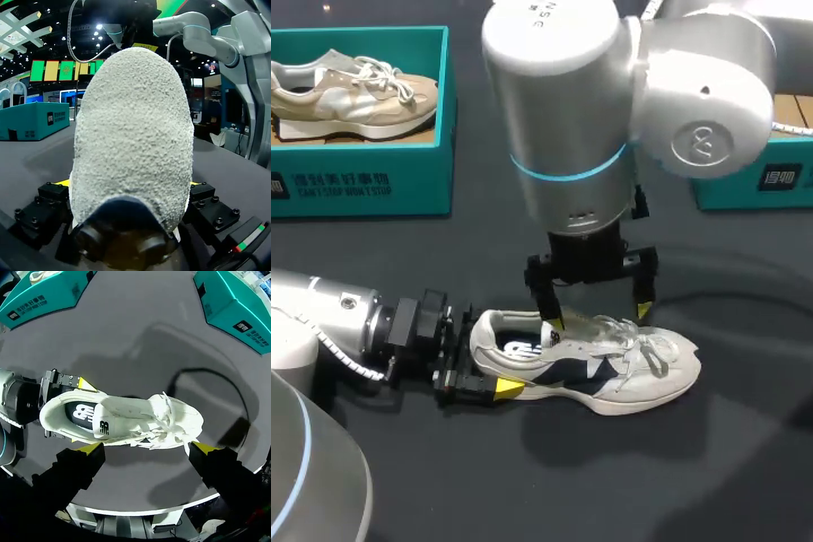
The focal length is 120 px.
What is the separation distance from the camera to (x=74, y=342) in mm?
235

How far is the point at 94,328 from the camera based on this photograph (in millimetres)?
235

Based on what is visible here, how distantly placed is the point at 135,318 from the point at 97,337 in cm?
10.6

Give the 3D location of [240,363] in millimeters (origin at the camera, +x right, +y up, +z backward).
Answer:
(347, 140, -266)

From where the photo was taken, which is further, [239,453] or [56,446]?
[239,453]

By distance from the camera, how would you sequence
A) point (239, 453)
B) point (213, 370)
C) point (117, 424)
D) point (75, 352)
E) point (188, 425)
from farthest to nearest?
point (239, 453), point (213, 370), point (75, 352), point (188, 425), point (117, 424)

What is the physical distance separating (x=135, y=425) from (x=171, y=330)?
248mm

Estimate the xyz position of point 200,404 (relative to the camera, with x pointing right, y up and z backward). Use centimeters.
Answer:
(15.9, 0.4, -26.5)

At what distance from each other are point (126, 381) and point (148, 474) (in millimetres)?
232

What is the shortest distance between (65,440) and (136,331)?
31.2cm

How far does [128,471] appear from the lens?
0.871 ft

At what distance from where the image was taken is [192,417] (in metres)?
0.208

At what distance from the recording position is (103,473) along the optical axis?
26.2 centimetres

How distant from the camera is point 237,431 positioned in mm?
283

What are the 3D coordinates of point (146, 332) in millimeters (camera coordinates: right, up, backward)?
(23, 174, -244)

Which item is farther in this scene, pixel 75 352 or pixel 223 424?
pixel 223 424

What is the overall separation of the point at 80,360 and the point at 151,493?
0.393 metres

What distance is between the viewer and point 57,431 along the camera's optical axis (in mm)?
146

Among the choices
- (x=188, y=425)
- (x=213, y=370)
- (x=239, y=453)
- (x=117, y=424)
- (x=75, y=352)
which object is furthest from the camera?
(x=239, y=453)

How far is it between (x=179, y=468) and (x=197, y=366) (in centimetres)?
27.4

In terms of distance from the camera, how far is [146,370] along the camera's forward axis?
25.1 cm

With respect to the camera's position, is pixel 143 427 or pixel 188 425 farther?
pixel 188 425

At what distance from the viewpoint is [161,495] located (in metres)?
0.280
